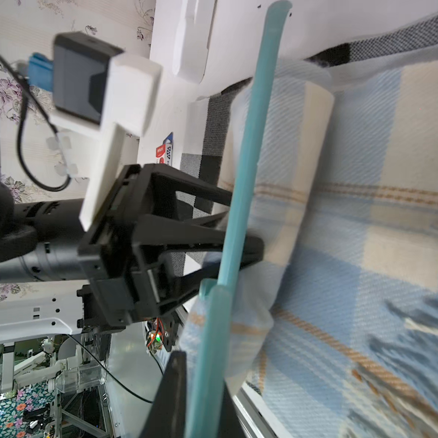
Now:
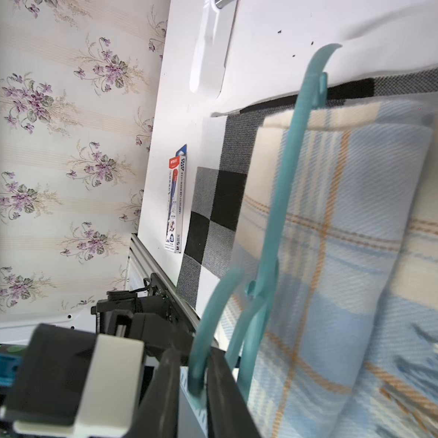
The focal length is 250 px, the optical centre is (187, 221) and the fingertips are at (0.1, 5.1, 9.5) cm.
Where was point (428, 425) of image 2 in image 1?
[399, 407]
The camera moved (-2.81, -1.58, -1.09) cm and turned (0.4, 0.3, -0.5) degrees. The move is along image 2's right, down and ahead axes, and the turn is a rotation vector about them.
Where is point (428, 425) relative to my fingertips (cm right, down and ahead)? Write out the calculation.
Match in image 1: (399, 407)
Lens distortion: small
With the camera's turn undone = (399, 407) rotated by (-0.4, -0.3, 0.5) degrees = (396, 411)
Disparity in x = 396 - 428 = -32 px
Pixels from centre = 396 - 187 = 209 px
Depth = (focal length × move right - pixels from centre × move ahead) / disparity = (250 × (-2.81) - 209 × (-1.09)) / (-32) = (-702.5 - (-227.81)) / (-32) = -474.69 / (-32) = 14.8 cm
Right of the camera ≈ 14.3 cm
Down from the camera ≈ 11.3 cm
From the fingertips = (right, down, depth) - fingertips = (14.3, 11.3, 14.8) - (0.1, 5.1, 9.5) = (14.2, 6.2, 5.3) cm
Between the fingers? no
